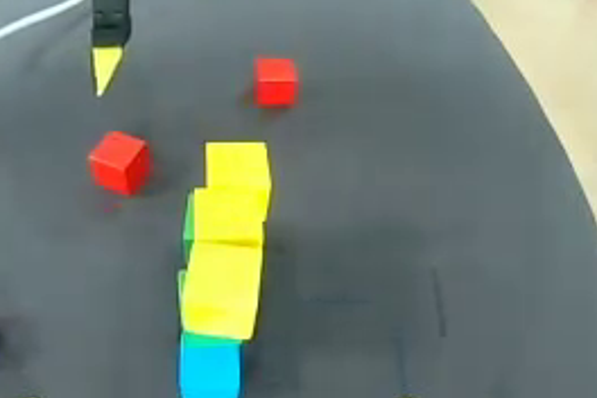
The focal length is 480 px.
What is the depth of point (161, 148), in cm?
36.2
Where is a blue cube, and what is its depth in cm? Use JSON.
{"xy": [209, 376], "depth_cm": 23.2}
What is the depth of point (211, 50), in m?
0.443
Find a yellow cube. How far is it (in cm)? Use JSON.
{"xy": [225, 274], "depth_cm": 19.7}
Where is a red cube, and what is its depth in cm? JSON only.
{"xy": [123, 157], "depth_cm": 31.6}
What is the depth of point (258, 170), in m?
0.230
